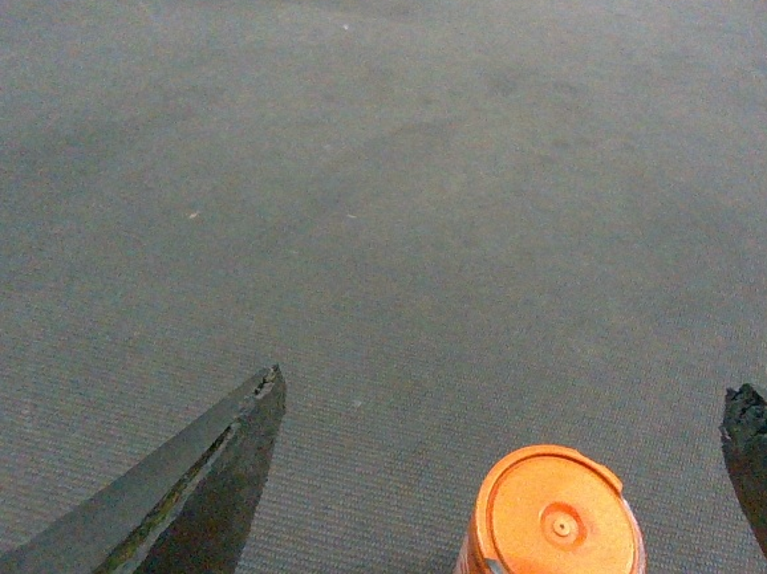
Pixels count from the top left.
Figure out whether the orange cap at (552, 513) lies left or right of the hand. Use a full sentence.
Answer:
The side of the gripper that the orange cap at (552, 513) is on is the right.
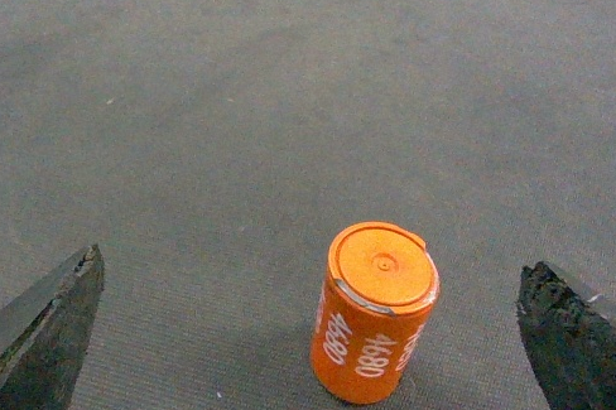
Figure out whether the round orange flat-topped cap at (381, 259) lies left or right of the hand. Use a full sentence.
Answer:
The side of the gripper that the round orange flat-topped cap at (381, 259) is on is the right.
